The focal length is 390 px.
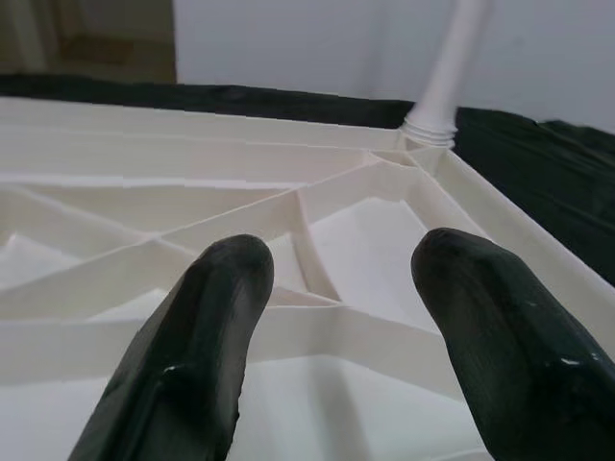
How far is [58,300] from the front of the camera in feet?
0.502

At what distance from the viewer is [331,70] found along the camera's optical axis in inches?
20.15

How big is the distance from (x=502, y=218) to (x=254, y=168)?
178 millimetres

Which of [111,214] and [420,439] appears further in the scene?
[111,214]

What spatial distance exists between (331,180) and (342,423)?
0.501 ft

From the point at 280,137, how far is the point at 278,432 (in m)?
0.218

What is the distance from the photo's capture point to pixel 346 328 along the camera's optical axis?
0.167m

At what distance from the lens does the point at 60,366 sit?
13.7 centimetres

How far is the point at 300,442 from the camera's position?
137 mm

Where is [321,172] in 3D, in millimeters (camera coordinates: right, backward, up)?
(8, -287, 44)

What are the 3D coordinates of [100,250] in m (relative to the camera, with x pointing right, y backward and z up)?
(-0.096, -0.177, -0.008)

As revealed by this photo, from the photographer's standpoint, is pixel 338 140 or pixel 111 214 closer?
pixel 111 214

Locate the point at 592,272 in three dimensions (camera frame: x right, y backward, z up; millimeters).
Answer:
(165, -227, -24)

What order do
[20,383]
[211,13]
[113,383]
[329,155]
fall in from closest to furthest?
[113,383] < [20,383] < [329,155] < [211,13]

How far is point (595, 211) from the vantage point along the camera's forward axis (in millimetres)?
345

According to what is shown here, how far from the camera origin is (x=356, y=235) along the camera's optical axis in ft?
0.823

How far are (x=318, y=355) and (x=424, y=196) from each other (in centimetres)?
17.0

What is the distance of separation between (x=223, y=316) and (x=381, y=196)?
0.240 metres

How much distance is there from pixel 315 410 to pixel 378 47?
0.482 m

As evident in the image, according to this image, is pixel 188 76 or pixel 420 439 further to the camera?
pixel 188 76

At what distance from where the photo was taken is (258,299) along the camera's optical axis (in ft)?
0.298

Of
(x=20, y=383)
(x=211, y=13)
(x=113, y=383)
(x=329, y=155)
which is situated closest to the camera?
(x=113, y=383)

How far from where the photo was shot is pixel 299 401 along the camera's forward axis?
15.0 cm
